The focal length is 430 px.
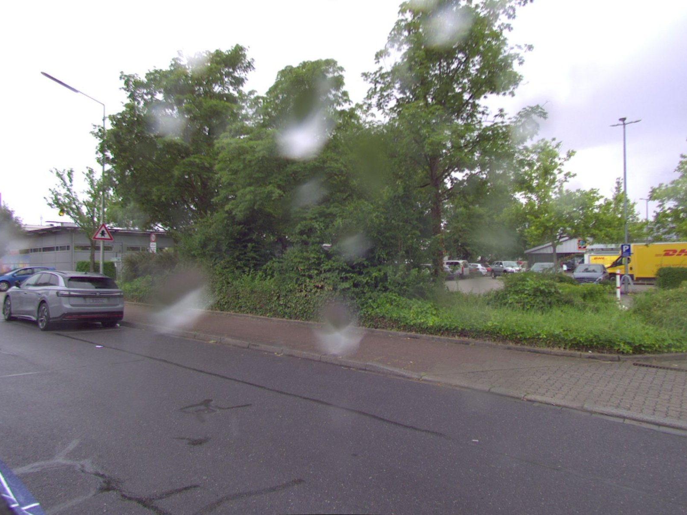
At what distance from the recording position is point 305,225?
1198 cm

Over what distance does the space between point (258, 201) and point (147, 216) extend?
41.2 ft

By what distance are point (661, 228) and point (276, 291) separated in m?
23.2

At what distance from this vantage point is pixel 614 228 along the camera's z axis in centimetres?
2261

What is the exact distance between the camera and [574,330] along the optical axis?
744 cm

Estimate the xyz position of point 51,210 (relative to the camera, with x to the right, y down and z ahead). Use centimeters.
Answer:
(-2221, -347, 3215)

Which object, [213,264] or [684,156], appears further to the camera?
[684,156]

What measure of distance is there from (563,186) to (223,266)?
78.1ft

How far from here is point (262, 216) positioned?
14.8 meters

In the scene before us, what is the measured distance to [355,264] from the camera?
11.0 m

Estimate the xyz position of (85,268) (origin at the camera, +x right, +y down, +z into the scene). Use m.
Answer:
(-22.31, 0.88, 36.56)

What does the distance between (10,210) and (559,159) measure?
1718 inches

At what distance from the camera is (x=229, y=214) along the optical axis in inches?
570

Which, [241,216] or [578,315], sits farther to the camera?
[241,216]

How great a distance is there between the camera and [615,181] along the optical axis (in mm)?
52782

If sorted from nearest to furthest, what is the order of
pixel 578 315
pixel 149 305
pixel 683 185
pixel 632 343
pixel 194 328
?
1. pixel 632 343
2. pixel 578 315
3. pixel 194 328
4. pixel 149 305
5. pixel 683 185

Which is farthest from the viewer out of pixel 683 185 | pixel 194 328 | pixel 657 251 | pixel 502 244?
pixel 502 244

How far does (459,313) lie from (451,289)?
252cm

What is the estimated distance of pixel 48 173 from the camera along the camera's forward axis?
33.0 m

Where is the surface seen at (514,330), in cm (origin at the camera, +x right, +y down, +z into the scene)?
(305, 127, 774)

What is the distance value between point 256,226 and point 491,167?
7.03 meters

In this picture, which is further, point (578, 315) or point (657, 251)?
point (657, 251)

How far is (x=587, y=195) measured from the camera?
73.3 feet
